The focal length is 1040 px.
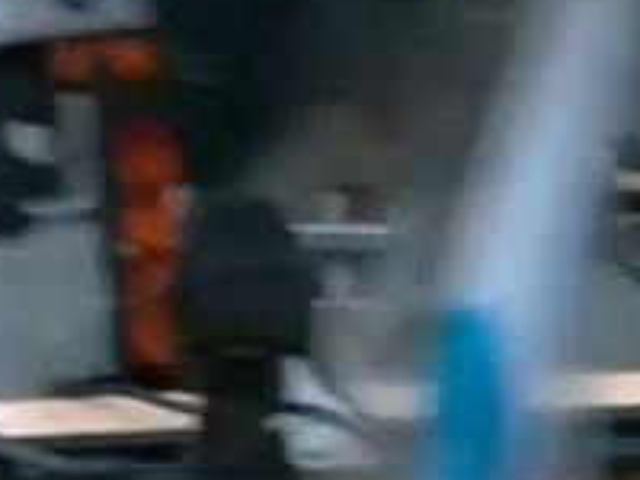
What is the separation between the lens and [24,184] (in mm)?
176

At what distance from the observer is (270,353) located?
602 mm

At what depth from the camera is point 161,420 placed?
67.7 cm

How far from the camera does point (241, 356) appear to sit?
60.2 centimetres

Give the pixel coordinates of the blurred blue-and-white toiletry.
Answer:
(478,347)

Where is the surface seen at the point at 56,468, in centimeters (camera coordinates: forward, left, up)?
(58.7, 15.1, -13.1)

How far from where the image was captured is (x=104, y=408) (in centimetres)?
70.8

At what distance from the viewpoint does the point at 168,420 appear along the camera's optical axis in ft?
2.220

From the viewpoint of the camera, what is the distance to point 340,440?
2.014ft

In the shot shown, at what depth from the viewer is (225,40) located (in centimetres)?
14.4
